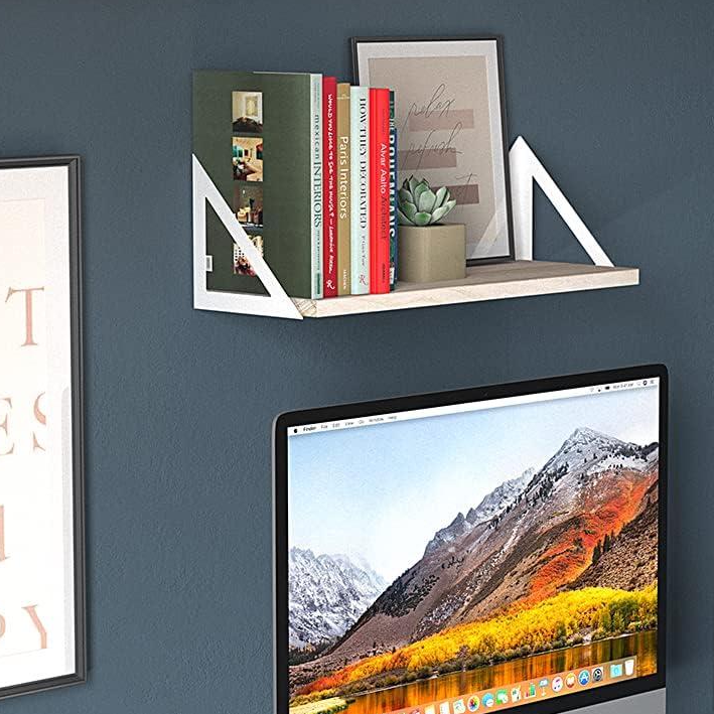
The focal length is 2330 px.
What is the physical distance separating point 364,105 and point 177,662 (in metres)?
0.65

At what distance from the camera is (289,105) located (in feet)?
7.86

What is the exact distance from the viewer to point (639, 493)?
2855mm

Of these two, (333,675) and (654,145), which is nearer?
(333,675)

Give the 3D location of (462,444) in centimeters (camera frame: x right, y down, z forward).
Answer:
(12, 10, 262)

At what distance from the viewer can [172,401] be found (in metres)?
2.54

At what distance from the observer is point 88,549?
247 centimetres

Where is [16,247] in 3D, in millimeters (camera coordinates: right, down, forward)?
(-343, -111, 2373)

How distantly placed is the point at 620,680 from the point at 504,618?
234 mm

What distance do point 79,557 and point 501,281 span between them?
1.81 feet

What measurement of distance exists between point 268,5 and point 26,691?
79 cm

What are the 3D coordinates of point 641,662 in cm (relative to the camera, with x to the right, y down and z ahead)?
(35, 38, 287)

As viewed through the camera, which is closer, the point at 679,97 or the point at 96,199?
the point at 96,199

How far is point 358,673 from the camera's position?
2.52 m

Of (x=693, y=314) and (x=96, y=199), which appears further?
(x=693, y=314)

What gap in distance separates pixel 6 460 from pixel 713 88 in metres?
1.22

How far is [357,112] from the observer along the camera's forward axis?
7.91 ft

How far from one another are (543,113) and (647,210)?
0.23 m

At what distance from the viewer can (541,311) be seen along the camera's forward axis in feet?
9.65

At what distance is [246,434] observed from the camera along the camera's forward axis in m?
2.62

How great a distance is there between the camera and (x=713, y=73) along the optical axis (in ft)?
10.3
